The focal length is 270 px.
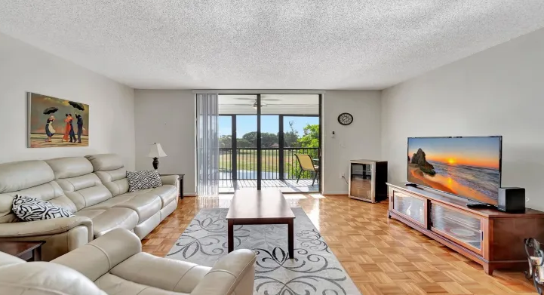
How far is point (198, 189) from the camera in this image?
5410 millimetres

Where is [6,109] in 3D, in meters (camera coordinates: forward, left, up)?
(2.50, 2.56, 0.37)

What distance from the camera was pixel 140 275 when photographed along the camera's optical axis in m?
1.45

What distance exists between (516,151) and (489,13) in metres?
1.42

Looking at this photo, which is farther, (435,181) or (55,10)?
(435,181)

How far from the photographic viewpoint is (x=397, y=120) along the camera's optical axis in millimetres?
4944

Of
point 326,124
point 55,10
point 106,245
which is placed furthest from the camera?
point 326,124

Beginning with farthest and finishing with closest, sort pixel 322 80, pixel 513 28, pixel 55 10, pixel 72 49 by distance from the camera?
pixel 322 80, pixel 72 49, pixel 513 28, pixel 55 10

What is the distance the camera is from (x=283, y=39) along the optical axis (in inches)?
103

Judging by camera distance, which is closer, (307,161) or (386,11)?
(386,11)

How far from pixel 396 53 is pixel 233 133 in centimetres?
391

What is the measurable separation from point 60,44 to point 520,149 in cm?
477

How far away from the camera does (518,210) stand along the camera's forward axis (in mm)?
2395

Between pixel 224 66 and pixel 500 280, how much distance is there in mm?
3595

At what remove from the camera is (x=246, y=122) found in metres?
5.96

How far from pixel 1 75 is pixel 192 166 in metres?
3.22

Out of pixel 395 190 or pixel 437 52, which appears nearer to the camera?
pixel 437 52

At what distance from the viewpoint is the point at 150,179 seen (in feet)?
13.0

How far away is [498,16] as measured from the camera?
2.15m

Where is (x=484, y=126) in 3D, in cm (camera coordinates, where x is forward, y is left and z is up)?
(304, -240, 25)

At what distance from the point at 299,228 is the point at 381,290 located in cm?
147

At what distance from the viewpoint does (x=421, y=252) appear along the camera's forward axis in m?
2.78

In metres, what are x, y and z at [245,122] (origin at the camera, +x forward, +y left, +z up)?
(5.97, 0.61, 0.58)
